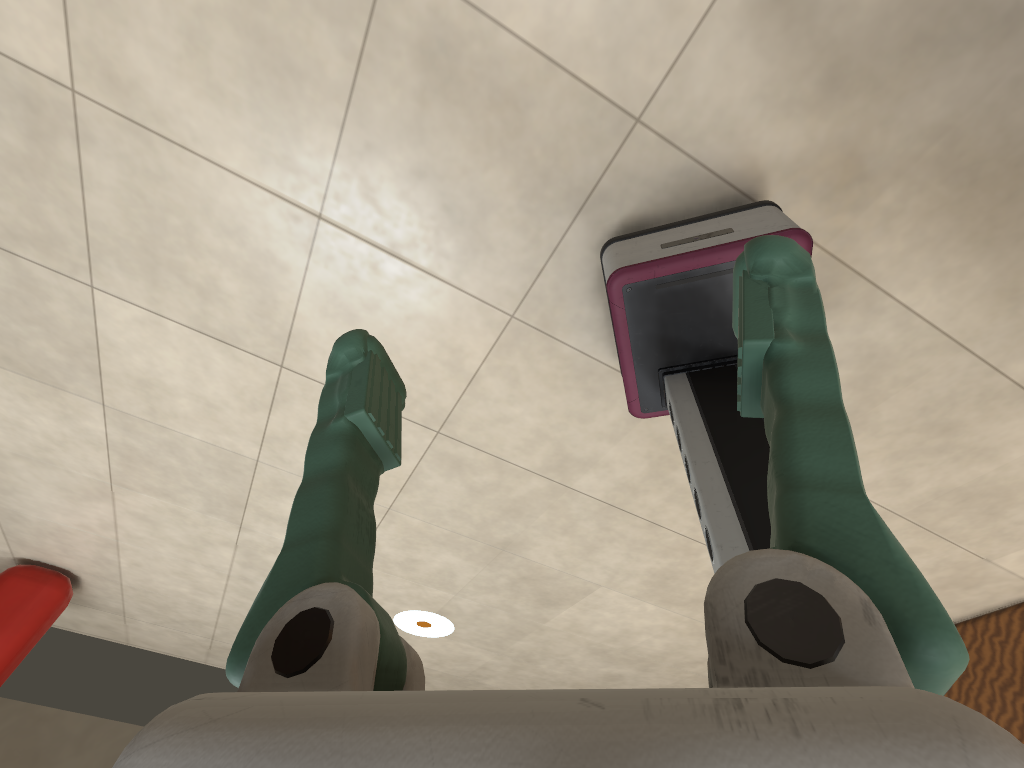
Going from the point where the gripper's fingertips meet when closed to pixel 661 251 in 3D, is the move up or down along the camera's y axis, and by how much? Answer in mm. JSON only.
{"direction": "up", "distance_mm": 254}

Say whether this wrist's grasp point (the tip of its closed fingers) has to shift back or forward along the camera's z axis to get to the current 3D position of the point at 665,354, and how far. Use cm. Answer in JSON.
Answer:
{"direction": "forward", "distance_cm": 87.2}

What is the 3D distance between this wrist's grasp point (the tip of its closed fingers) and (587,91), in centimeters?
97.5

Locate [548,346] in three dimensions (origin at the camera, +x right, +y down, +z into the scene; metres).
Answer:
(0.107, -0.110, 1.309)

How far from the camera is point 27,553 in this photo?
2443mm

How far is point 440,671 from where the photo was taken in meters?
3.098

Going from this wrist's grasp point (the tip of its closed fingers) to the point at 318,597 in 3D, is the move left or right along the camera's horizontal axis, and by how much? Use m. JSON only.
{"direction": "left", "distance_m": 0.041}

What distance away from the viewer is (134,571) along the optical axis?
248.0 cm

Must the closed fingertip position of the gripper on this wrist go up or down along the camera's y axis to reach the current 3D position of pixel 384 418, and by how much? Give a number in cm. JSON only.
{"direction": "down", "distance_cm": 2.6}

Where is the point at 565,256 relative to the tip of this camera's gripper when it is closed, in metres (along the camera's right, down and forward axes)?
(0.125, -0.306, 0.997)

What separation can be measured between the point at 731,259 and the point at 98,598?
386.5 centimetres

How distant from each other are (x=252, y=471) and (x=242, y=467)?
40 mm

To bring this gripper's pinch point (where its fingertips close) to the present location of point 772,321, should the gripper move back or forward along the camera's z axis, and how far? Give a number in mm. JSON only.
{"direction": "back", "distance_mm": 44}

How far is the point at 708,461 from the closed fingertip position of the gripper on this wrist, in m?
0.780

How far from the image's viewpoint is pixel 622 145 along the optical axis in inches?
37.93

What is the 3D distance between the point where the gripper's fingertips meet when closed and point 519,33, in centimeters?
97.6

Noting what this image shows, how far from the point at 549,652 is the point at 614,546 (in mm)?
1247

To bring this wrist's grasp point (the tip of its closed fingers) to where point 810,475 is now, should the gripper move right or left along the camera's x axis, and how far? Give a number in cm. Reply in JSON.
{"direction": "right", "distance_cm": 3.2}

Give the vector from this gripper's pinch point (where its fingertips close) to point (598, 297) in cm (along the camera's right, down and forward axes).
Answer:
(22.1, -21.5, 106.2)

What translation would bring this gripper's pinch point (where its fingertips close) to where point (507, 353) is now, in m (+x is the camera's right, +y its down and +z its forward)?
(-0.024, -0.074, 1.202)
